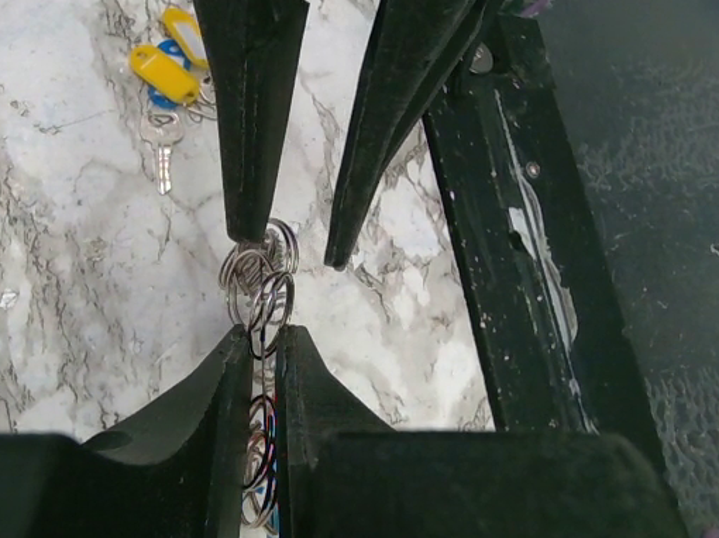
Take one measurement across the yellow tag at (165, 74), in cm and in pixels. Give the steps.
Actual span ≈ 4.8 cm
Edge pixels: (133, 49), (195, 98)
Span in pixels = √((195 − 133)² + (98 − 49)²) = 79 px
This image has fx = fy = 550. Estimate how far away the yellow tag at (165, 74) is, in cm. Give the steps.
Depth = focal length × actual span / span in pixels = 550 × 4.8 / 79 = 33.4 cm
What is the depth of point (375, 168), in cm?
11.9
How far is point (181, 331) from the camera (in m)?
0.306
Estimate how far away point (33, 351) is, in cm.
28.0
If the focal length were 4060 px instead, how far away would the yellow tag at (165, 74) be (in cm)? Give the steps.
Depth = focal length × actual span / span in pixels = 4060 × 4.8 / 79 = 246.7 cm
